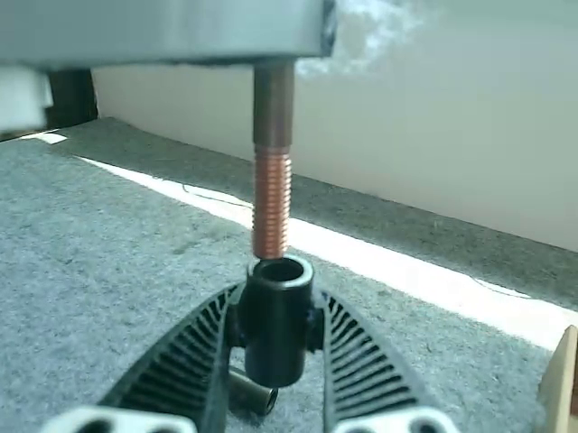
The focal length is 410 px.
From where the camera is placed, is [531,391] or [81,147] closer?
[531,391]

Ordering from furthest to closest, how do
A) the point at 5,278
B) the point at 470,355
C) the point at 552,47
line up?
the point at 552,47, the point at 5,278, the point at 470,355

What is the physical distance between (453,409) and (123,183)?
443 millimetres

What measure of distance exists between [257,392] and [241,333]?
146 mm

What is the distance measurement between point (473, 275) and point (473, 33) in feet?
0.77

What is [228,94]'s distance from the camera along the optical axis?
1.901 ft

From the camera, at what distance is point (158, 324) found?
30.4cm

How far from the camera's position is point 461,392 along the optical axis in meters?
0.26

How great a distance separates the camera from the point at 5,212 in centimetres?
44.0

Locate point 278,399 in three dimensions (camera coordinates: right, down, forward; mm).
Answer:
(-13, 113, 254)

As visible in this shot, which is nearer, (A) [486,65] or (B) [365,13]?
(A) [486,65]

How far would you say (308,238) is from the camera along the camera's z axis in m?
0.42

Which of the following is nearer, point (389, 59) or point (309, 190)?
point (389, 59)

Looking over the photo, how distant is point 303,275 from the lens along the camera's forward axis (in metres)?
0.11

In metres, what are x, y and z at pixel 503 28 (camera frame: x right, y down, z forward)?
(0.191, -0.177, 0.383)

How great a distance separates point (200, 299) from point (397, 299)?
163mm

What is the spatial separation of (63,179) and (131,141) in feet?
0.51

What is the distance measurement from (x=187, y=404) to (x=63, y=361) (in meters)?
0.24

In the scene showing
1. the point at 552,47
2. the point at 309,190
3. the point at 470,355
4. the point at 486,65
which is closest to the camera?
the point at 470,355

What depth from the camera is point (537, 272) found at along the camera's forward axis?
38.7 cm

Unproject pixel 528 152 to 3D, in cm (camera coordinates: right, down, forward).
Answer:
(23.1, -6.6, 41.2)

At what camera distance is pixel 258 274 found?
11.0cm

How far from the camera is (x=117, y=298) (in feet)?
1.08
